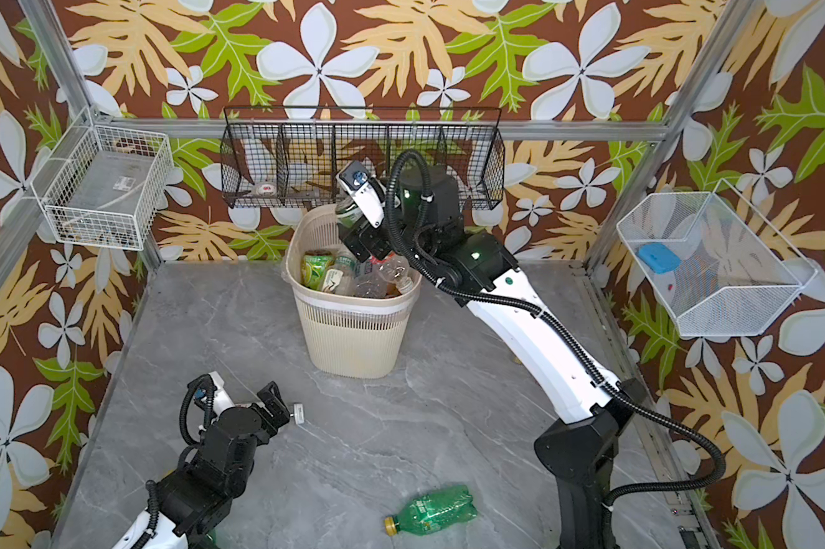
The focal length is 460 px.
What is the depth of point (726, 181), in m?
0.805
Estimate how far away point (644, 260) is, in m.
0.878
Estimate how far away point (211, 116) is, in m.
0.940
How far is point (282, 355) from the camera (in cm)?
104.9
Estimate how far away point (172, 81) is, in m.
0.887
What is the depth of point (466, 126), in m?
0.932
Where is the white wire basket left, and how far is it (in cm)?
(103, 184), 87.0 cm
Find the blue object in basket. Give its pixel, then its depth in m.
(657, 256), 0.874 m
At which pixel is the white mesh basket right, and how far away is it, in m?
(715, 267), 0.834 m
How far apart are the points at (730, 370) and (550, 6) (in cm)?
70.6
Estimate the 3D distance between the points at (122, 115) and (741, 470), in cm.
133.7
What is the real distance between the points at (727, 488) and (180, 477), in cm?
91.6
